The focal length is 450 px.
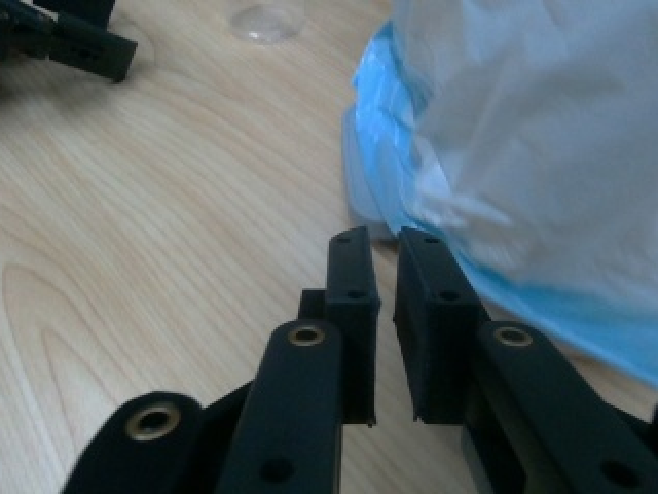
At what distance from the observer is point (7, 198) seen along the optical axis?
212 millimetres

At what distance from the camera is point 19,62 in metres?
0.274

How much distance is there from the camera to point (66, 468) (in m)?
0.145

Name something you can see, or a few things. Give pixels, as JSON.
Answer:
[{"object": "bag", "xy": [603, 155]}]

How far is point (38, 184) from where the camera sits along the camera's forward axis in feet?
0.711

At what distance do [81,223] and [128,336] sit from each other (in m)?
0.065

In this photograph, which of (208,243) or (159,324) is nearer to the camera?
(159,324)

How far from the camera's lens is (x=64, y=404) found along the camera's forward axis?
157 mm

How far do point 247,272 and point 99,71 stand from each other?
0.504 feet

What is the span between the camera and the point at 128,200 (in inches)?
8.23

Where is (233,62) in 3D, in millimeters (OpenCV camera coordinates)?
(-57, -110, 267)

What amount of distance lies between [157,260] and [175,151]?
2.57 inches

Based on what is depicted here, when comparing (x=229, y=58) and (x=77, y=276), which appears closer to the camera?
(x=77, y=276)

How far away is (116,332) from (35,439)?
4.2 cm

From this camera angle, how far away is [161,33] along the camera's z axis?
0.941ft

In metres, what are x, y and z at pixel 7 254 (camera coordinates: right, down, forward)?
(-0.138, 0.003, 0.194)

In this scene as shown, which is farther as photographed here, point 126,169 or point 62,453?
point 126,169

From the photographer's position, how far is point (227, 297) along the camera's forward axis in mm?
179
